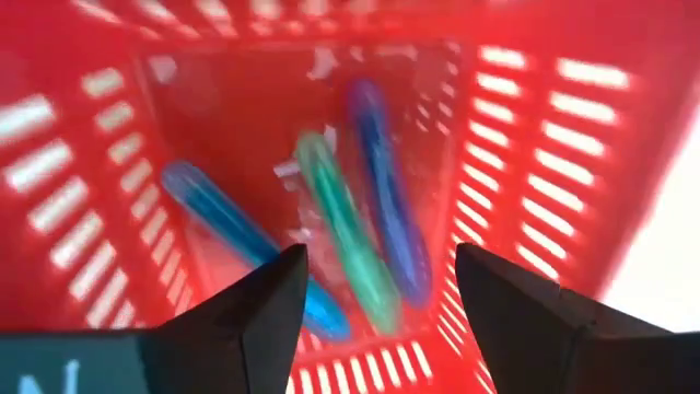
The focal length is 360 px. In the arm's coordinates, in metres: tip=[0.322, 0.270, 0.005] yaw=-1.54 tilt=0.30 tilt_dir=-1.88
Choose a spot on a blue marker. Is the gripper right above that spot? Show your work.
Blue marker: at (401, 239)
Going straight down, the gripper lands at: (373, 242)
Offset right in the image ≈ 0.010 m
Offset up in the image ≈ 0.000 m
Image right, in the arm's axes = (cos(yaw), sin(yaw)) = (cos(-1.54), sin(-1.54)) = (0.031, -1.000)
Image up, in the arm's axes = (-sin(yaw), cos(yaw)) = (1.000, 0.031)
Move = offset right × image right + offset up × image up = 0.010 × (0.031, -1.000) + 0.000 × (1.000, 0.031) = (0.000, -0.010) m
Target = tip + move = (0.322, 0.270) + (0.000, -0.010) = (0.322, 0.260) m
Distance to move = √(0.000² + (-0.010)²) = 0.010 m
Lined up (within 0.02 m)? 0.010 < 0.02, so yes
